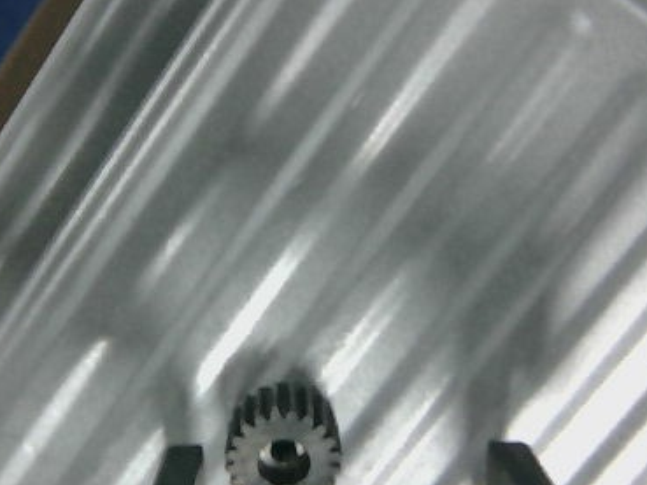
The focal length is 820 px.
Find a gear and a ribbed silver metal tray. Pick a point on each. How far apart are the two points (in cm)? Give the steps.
Gear: pixel (283, 443), depth ≈ 15.1 cm
Ribbed silver metal tray: pixel (433, 107), depth ≈ 14.5 cm
Difference across the image ≈ 6.7 cm
Depth difference = 15.1 − 14.5 = 0.6 cm
Distance = √(difference across the image² + depth difference²) = √(6.7² + 0.6²) = 6.7 cm
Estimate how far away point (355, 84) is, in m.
0.145
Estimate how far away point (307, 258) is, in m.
0.151
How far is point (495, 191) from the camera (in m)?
0.146
